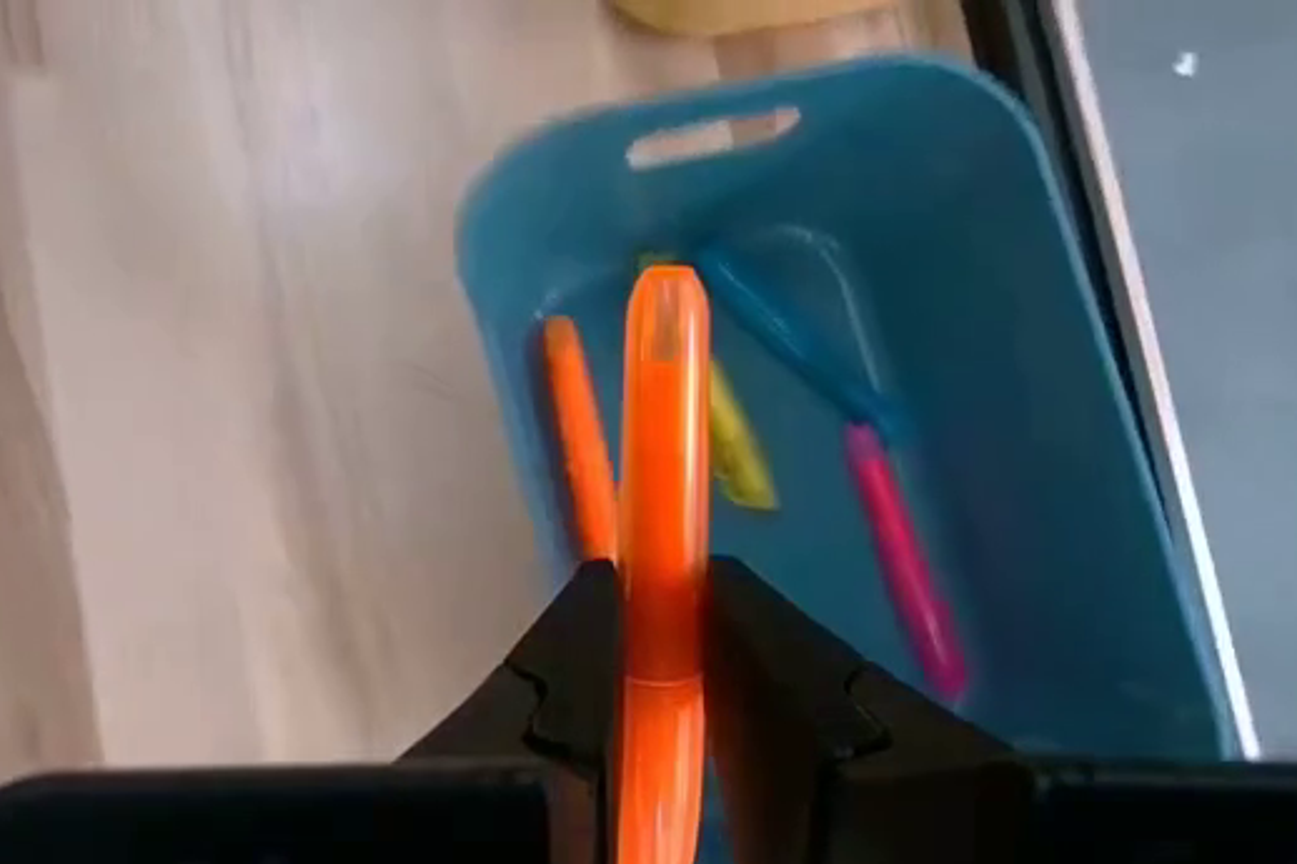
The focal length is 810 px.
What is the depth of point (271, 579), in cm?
24.0
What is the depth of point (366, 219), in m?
0.255
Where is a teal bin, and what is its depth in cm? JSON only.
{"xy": [1075, 502], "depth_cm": 21.3}
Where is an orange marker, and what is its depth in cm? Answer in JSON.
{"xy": [664, 452], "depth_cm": 9.9}
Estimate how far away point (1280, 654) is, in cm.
61.8
